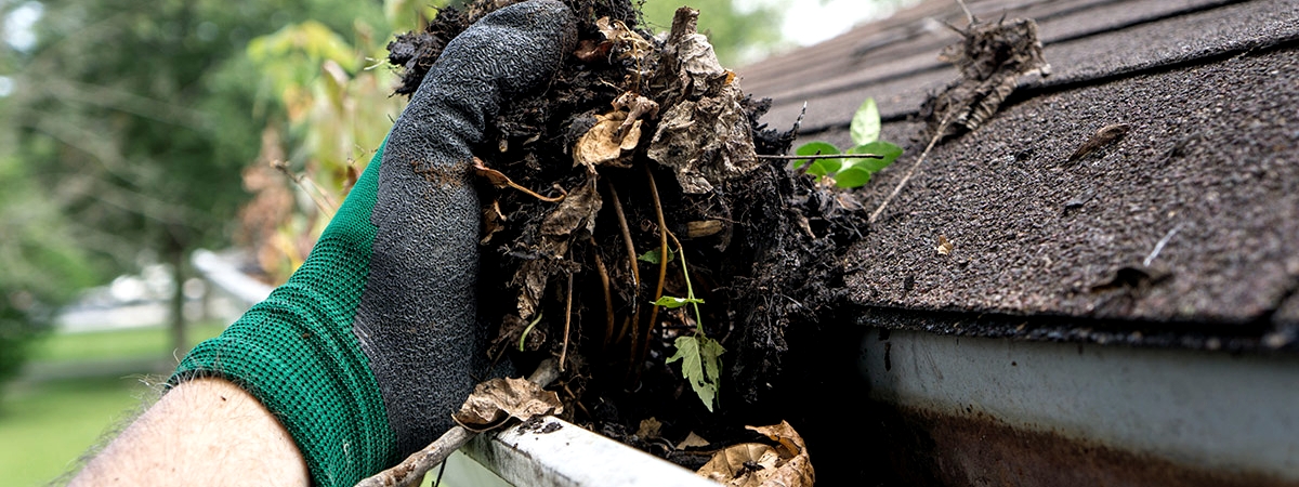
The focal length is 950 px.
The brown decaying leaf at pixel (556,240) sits 379 mm from the camera.
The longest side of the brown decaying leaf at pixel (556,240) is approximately 65 mm.
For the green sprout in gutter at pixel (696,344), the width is 21 mm.
